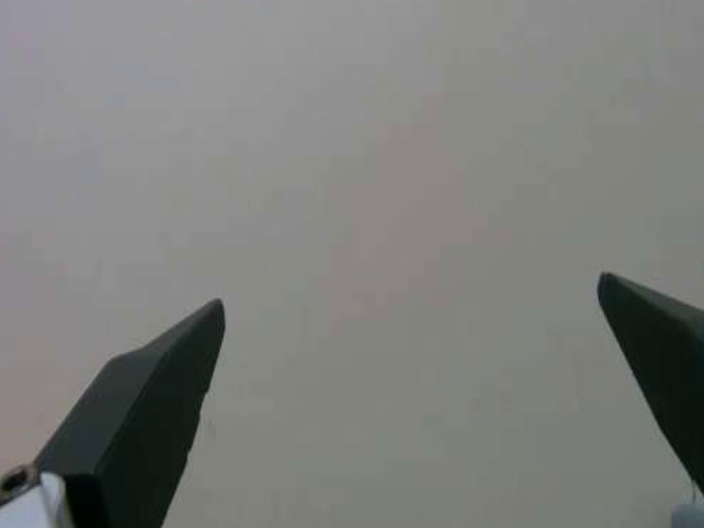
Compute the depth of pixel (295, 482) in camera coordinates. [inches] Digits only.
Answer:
25.3
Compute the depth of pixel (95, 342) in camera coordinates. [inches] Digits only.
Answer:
26.0
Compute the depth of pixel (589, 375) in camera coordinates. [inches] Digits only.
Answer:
26.7
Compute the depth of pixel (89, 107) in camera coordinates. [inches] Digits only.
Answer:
28.2
